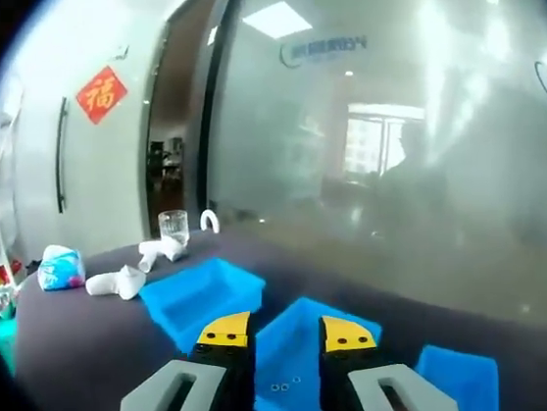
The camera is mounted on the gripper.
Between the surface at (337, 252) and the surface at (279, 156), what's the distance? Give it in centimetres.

27.1

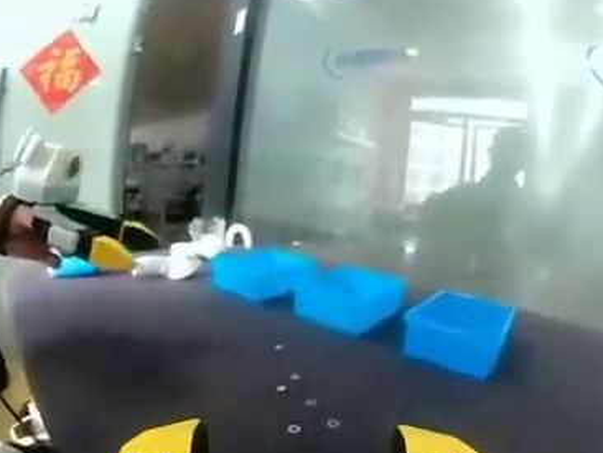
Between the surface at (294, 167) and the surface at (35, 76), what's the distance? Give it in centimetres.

142.5

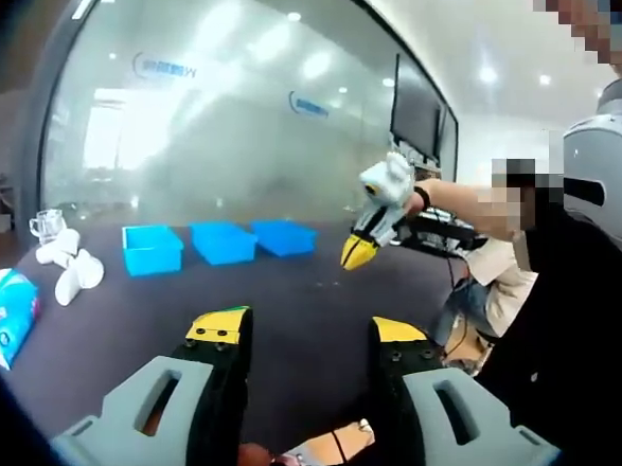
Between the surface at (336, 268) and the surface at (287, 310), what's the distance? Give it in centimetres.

21.5

